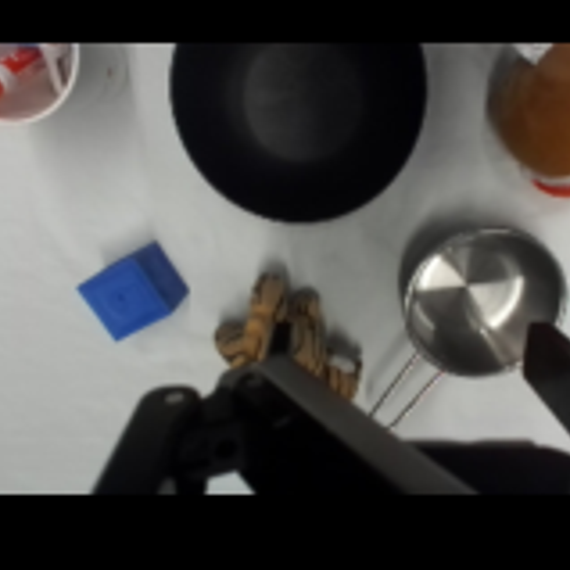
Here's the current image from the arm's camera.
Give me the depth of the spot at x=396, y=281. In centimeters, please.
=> 39.7 centimeters
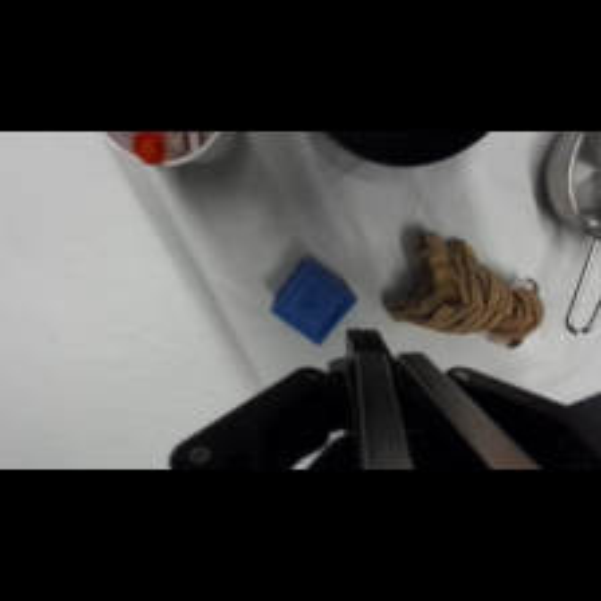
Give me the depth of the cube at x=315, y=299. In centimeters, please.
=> 28.3 centimeters
